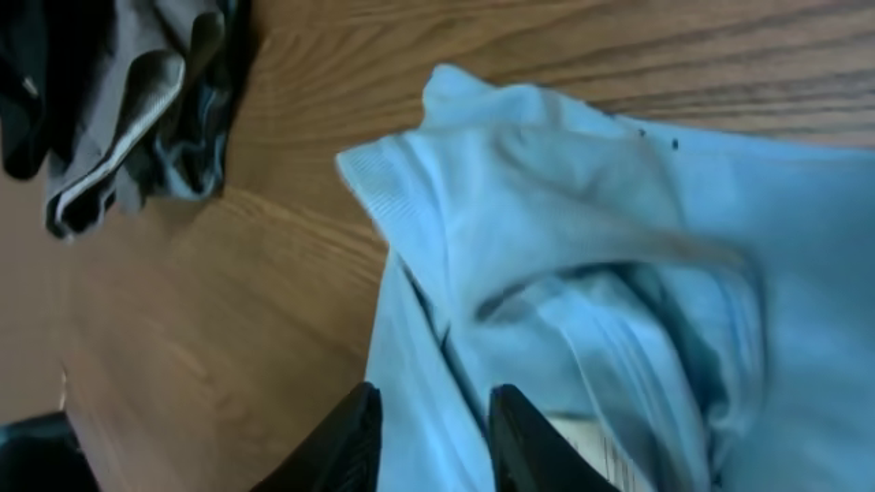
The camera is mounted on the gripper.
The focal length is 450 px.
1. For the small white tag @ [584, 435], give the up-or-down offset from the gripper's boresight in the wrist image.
In the wrist camera image, the vertical offset of the small white tag @ [584, 435] from the gripper's pointing line is 38mm down.
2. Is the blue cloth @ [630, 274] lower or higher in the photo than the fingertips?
The blue cloth @ [630, 274] is higher in the photo.
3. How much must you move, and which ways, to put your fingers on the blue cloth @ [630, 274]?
To bring the fingertips to the blue cloth, the gripper must move 65mm right, 2mm up and 57mm forward.
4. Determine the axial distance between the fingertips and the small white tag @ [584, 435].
The remaining forward travel before the fingers are even with the small white tag @ [584, 435] is 27mm.
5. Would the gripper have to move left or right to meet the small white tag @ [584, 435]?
Relative to my fingers, the small white tag @ [584, 435] is on my right.
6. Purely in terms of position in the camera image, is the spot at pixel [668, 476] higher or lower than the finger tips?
The spot at pixel [668, 476] is lower in the camera image.
